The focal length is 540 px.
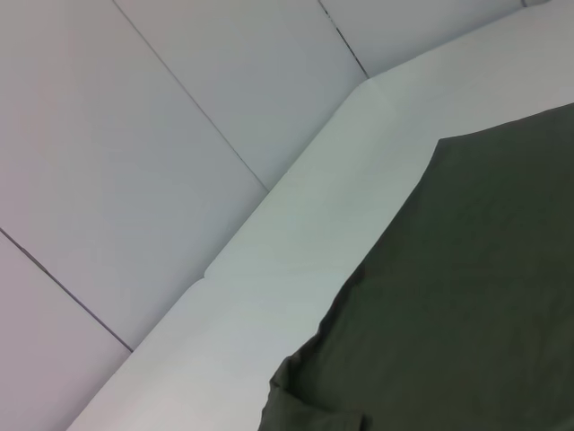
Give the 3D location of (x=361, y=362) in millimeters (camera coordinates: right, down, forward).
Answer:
(61, 126, 476)

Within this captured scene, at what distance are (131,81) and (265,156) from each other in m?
0.29

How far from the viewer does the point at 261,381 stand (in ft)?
1.83

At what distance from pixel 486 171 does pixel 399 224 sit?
4.28 inches

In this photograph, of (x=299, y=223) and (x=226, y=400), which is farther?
(x=299, y=223)

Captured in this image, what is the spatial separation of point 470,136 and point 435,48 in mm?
449

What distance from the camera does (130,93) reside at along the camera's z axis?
906 millimetres

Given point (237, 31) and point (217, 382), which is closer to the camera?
point (217, 382)

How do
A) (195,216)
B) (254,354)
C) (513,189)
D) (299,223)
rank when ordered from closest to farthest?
(513,189) < (254,354) < (299,223) < (195,216)

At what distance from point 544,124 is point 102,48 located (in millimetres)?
667

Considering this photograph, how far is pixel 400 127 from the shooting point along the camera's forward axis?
0.86 m

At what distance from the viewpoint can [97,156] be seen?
86.7 cm

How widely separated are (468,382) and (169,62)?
30.04 inches

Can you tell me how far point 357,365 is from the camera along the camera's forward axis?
47.5cm

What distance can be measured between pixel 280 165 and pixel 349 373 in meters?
0.66

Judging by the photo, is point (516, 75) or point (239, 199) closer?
point (516, 75)

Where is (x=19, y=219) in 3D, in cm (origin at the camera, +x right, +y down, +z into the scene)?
(-39.4, 0.2, 79.4)

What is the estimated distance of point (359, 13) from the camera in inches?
43.42

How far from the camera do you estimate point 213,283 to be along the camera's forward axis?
860mm

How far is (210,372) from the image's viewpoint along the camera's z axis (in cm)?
64.0

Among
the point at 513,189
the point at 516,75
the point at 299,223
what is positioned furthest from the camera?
the point at 299,223

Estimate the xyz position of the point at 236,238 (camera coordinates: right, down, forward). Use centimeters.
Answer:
(-9.8, 3.6, 95.5)

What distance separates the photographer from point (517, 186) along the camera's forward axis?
0.53 metres
